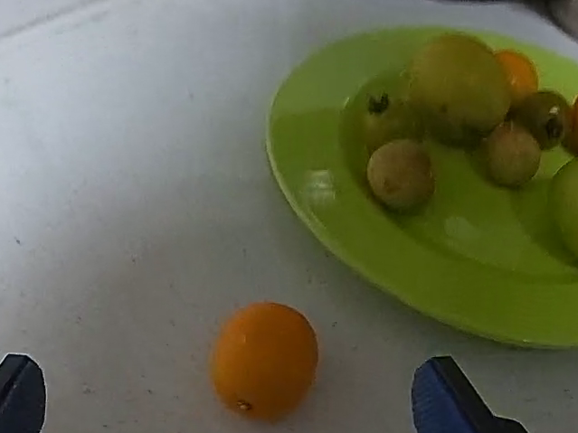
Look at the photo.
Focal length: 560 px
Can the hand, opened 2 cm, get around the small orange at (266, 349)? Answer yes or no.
No
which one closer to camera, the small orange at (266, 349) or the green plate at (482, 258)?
The small orange is in front.
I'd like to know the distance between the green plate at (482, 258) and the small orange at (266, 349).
About 3.9 in.
